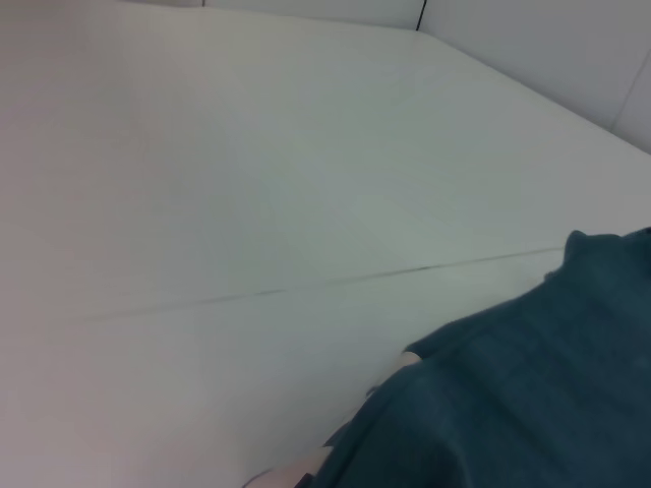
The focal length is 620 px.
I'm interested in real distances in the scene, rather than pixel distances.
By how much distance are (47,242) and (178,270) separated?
7.0 centimetres

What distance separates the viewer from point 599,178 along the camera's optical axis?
2.072ft

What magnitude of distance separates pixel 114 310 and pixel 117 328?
0.01 meters

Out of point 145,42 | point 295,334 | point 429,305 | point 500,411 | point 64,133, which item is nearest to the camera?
point 500,411

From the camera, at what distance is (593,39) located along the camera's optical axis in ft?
2.65

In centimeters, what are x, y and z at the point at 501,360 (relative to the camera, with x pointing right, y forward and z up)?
(7.5, 25.6, -4.6)

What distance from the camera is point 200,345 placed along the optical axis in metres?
0.29

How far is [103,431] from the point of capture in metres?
0.24

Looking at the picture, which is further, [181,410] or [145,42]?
[145,42]

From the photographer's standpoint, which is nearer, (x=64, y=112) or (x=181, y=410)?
(x=181, y=410)

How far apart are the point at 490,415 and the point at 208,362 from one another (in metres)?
0.13

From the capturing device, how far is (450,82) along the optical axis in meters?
0.81

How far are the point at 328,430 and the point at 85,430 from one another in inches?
3.84

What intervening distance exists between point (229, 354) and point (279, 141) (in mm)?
265

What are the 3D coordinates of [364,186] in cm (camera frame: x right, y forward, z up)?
(3.6, 48.3, 4.8)

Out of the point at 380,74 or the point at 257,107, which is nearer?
the point at 257,107

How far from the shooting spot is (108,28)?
2.171ft

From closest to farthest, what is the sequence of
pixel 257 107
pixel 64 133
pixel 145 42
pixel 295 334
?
pixel 295 334
pixel 64 133
pixel 257 107
pixel 145 42

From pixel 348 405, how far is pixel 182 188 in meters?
0.20

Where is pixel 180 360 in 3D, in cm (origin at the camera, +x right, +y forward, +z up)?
(-6.3, 28.3, -5.1)

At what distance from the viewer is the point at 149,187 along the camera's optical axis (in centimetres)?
40.5

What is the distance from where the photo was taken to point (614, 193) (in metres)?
0.60

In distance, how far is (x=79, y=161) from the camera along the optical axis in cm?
41.3
